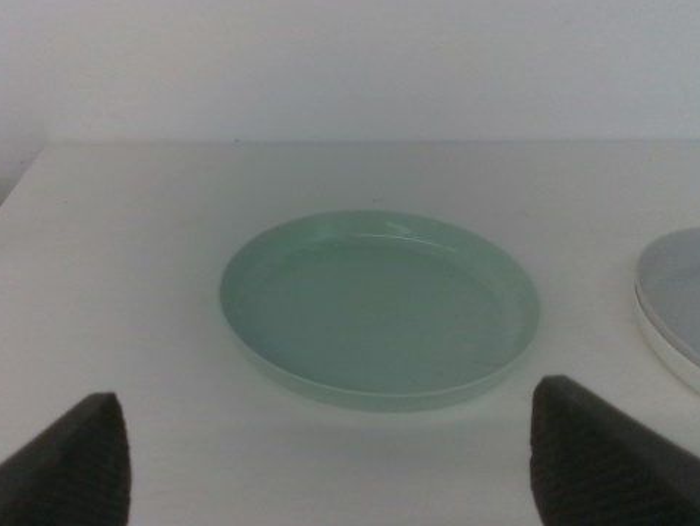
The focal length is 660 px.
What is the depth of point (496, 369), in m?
0.358
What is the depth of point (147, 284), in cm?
42.8
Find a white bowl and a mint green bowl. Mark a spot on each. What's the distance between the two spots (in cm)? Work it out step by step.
White bowl: pixel (694, 382), depth ≈ 34.6 cm
Mint green bowl: pixel (380, 303), depth ≈ 41.1 cm
Difference in the image plane ≈ 16.0 cm
Depth difference = 41.1 − 34.6 = 6.5 cm
Straight-line distance = √(difference in the image plane² + depth difference²) = √(16.0² + 6.5²) = 17.3 cm
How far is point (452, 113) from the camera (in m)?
0.630
